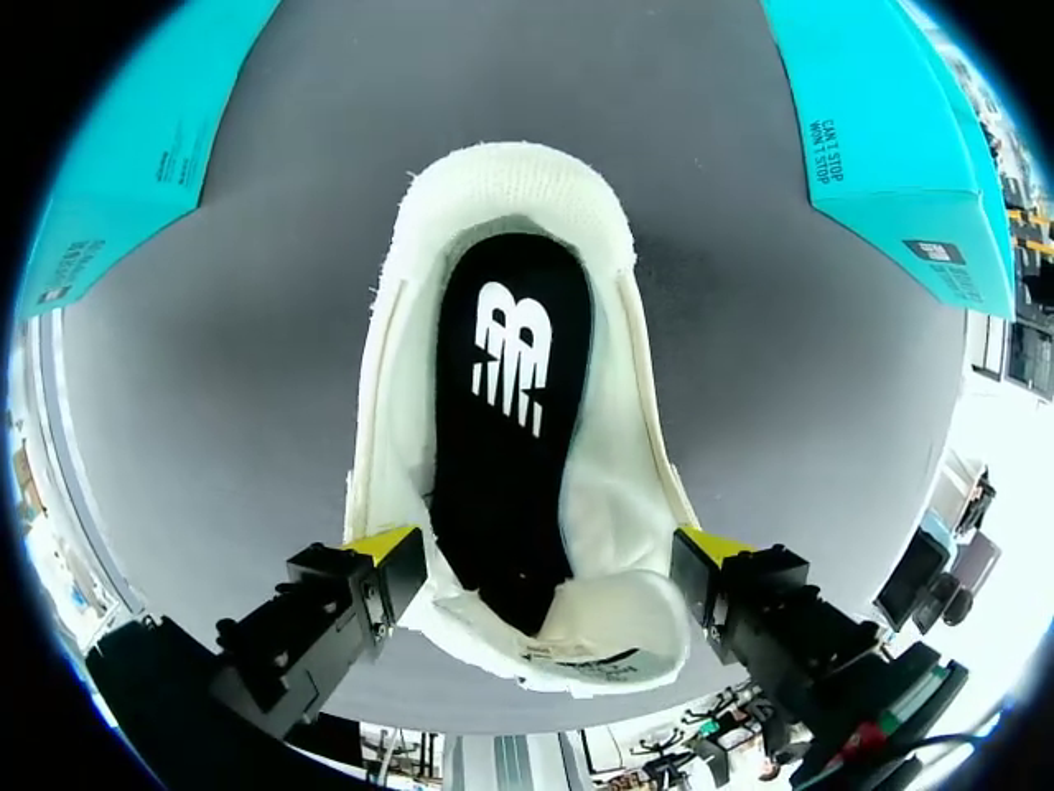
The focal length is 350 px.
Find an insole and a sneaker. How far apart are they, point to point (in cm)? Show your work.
Insole: pixel (517, 305), depth ≈ 12.3 cm
Sneaker: pixel (511, 437), depth ≈ 13.5 cm
Gap across the image ≈ 4.9 cm
Depth gap = 13.5 - 12.3 = 1.2 cm
Distance = √(gap across the image² + depth gap²) = √(4.9² + 1.2²) = 5.0 cm
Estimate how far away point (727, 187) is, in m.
0.15
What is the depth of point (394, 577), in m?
0.08
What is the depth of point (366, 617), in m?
0.07
